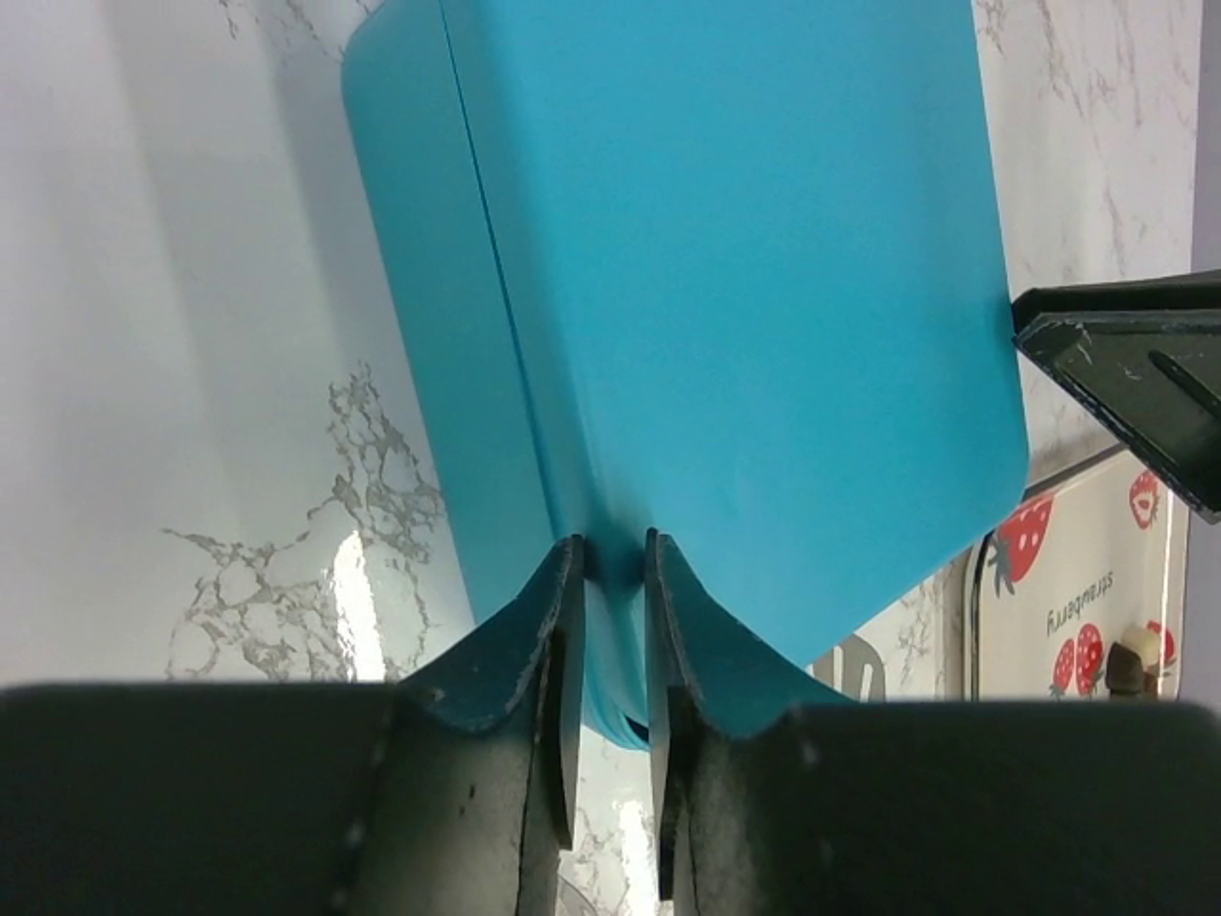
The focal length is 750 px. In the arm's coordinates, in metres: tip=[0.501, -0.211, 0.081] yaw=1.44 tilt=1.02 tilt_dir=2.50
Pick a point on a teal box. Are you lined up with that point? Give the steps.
Teal box: pixel (689, 233)
Going straight down, the gripper lands at: (613, 554)
Offset right in the picture ≈ 0.019 m
Offset up in the picture ≈ 0.066 m
Picture right, in the arm's axes = (cos(yaw), sin(yaw)) = (cos(1.44), sin(1.44)) = (0.130, 0.991)
Picture up, in the arm's axes = (-sin(yaw), cos(yaw)) = (-0.991, 0.130)
Move = offset right × picture right + offset up × picture up = 0.019 × (0.130, 0.991) + 0.066 × (-0.991, 0.130) = (-0.063, 0.027) m
Goal = tip + move = (0.501, -0.211) + (-0.063, 0.027) = (0.438, -0.184) m
Distance to move = √((-0.063)² + 0.027²) = 0.069 m
Lined up (within 0.02 m)? 0.069 ≥ 0.02, so no
